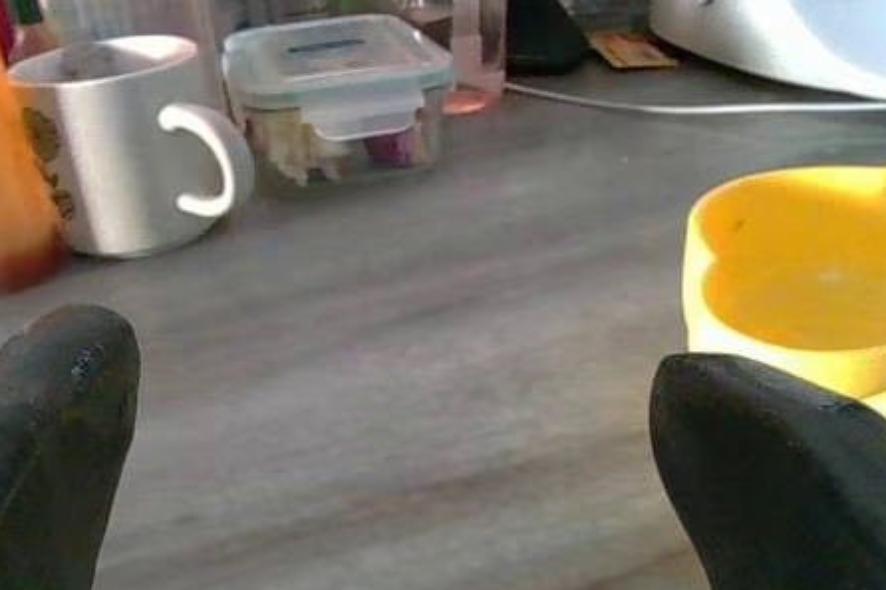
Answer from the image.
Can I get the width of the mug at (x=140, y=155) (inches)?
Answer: 3.2 inches
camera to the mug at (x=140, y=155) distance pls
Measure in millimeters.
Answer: 339 millimeters
